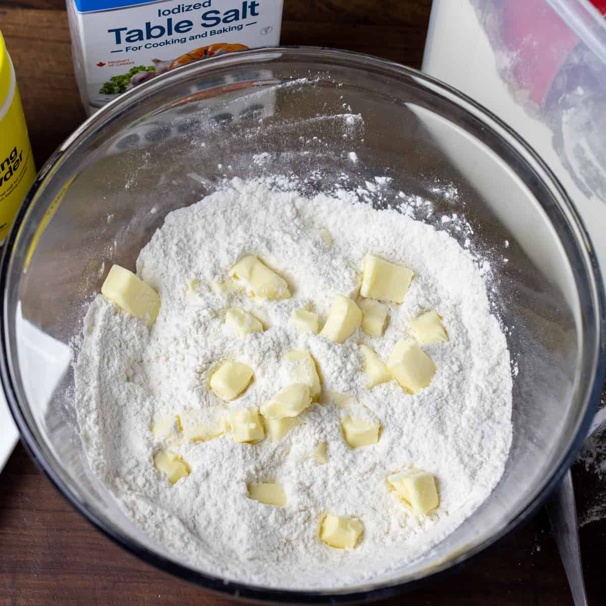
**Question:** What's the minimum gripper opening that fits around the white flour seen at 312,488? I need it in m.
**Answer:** It's about 0.181 meters across.

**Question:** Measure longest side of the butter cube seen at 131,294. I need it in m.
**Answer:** It's 0.028 meters long.

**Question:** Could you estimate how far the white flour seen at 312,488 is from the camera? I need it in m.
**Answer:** Its depth is about 0.483 meters.

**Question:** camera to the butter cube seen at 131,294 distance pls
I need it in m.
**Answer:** The depth is 0.509 meters.

